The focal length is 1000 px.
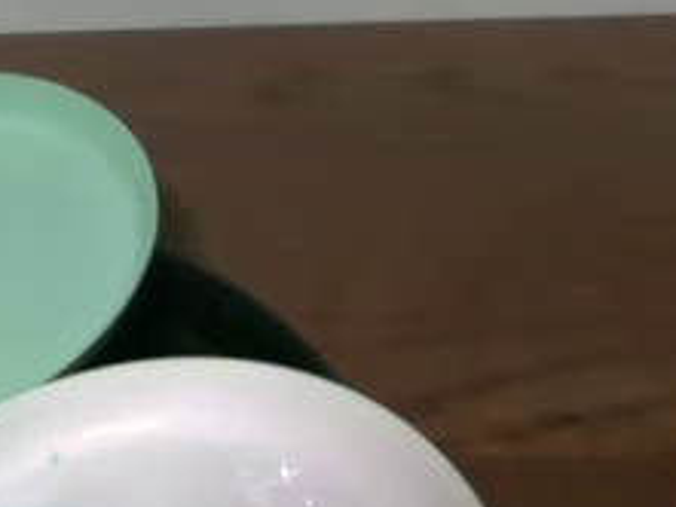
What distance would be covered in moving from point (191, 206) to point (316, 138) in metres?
0.081

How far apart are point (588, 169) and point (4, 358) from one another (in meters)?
0.273

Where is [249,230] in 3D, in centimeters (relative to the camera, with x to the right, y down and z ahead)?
(-3.9, -1.0, 42.3)

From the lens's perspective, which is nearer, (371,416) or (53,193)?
(371,416)

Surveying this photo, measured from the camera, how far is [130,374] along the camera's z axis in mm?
296

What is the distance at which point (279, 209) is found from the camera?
1.432ft

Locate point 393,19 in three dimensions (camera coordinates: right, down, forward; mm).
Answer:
(32, -142, 605)

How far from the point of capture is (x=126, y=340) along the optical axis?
33.7cm

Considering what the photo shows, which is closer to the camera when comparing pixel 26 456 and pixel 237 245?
pixel 26 456

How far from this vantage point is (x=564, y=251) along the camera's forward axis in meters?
0.412

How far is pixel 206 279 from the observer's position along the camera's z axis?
1.154 ft

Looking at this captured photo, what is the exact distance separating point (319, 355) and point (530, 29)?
1.023ft

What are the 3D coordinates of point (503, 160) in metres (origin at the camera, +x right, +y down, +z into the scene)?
(0.073, -0.043, 0.470)

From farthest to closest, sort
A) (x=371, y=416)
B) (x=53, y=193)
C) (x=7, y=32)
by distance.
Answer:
1. (x=7, y=32)
2. (x=53, y=193)
3. (x=371, y=416)

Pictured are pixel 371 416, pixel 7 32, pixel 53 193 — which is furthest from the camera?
pixel 7 32

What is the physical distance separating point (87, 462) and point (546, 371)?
0.159 metres

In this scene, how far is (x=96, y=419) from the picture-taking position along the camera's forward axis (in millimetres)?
291

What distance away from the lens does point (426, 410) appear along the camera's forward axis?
0.340 metres

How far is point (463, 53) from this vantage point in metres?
0.568

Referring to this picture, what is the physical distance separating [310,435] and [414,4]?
1.249 feet

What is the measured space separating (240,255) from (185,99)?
0.478 feet

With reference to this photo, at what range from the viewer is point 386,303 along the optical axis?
1.259ft
